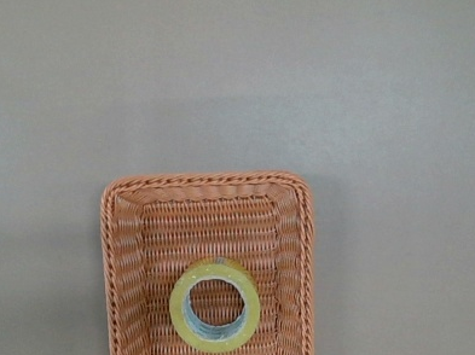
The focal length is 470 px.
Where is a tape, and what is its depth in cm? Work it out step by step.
Location: (186, 316)
Edge pixels: (203, 261), (225, 351)
Size in the image = sqrt((225 - 203)^2 + (351 - 261)^2) = 93 px
Actual size: about 11.5 cm
Distance = focal length * actual size / size in the image = 470 * 11.5 / 93 = 58.1 cm
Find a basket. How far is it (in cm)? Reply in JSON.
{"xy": [209, 180], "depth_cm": 54.7}
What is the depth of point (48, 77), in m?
0.569
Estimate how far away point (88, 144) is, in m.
0.581
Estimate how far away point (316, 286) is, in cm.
61.5
